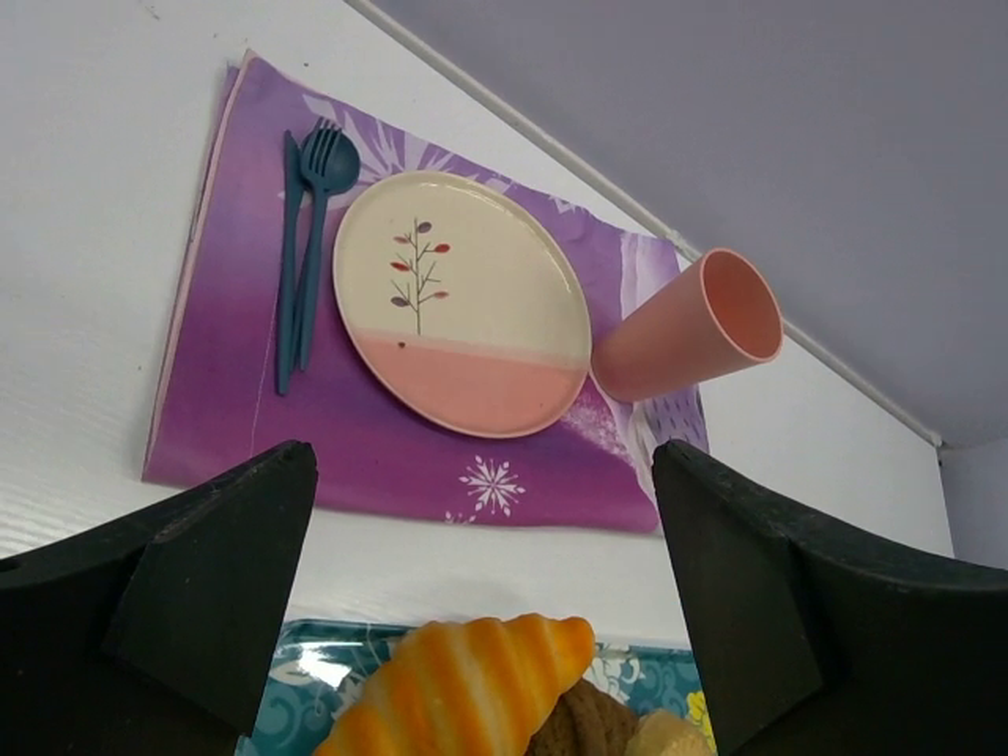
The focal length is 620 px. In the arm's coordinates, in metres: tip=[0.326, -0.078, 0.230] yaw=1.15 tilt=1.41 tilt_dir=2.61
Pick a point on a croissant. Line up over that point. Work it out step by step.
Croissant: pixel (470, 689)
Spot straight below the gripper: (262, 585)
Gap right in the picture: about 0.087 m
Gap up in the picture: about -0.047 m
Picture right, in the arm's axes = (cos(yaw), sin(yaw)) = (cos(1.15), sin(1.15)) = (0.408, 0.913)
Picture up, in the arm's axes = (-sin(yaw), cos(yaw)) = (-0.913, 0.408)
Move = gap right * picture right + gap up * picture up = 0.087 * (0.408, 0.913) + (-0.047) * (-0.913, 0.408) = (0.078, 0.060) m
New position = tip + move = (0.326, -0.078) + (0.078, 0.060) = (0.404, -0.018) m
Distance to move = sqrt(0.078^2 + 0.060^2) = 0.098 m
Lined up before moving (within 0.02 m)? 0.098 >= 0.02, so no
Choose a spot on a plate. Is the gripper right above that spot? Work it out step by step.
Plate: pixel (463, 307)
Spot straight below the gripper: (262, 585)
Gap right in the picture: about 0.103 m
Gap up in the picture: about 0.198 m
Picture right, in the arm's axes = (cos(yaw), sin(yaw)) = (cos(1.15), sin(1.15)) = (0.408, 0.913)
Picture up, in the arm's axes = (-sin(yaw), cos(yaw)) = (-0.913, 0.408)
Move = gap right * picture right + gap up * picture up = 0.103 * (0.408, 0.913) + 0.198 * (-0.913, 0.408) = (-0.139, 0.175) m
New position = tip + move = (0.326, -0.078) + (-0.139, 0.175) = (0.187, 0.097) m
Distance to move = sqrt((-0.139)^2 + 0.175^2) = 0.223 m
Lined up (within 0.02 m)? 0.223 >= 0.02, so no
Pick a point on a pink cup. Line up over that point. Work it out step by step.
Pink cup: pixel (712, 323)
Spot straight below the gripper: (262, 585)
Gap right in the picture: about 0.222 m
Gap up in the picture: about 0.164 m
Picture right, in the arm's axes = (cos(yaw), sin(yaw)) = (cos(1.15), sin(1.15)) = (0.408, 0.913)
Picture up, in the arm's axes = (-sin(yaw), cos(yaw)) = (-0.913, 0.408)
Move = gap right * picture right + gap up * picture up = 0.222 * (0.408, 0.913) + 0.164 * (-0.913, 0.408) = (-0.059, 0.270) m
New position = tip + move = (0.326, -0.078) + (-0.059, 0.270) = (0.267, 0.192) m
Distance to move = sqrt((-0.059)^2 + 0.270^2) = 0.276 m
Lined up before moving (within 0.02 m)? 0.276 >= 0.02, so no
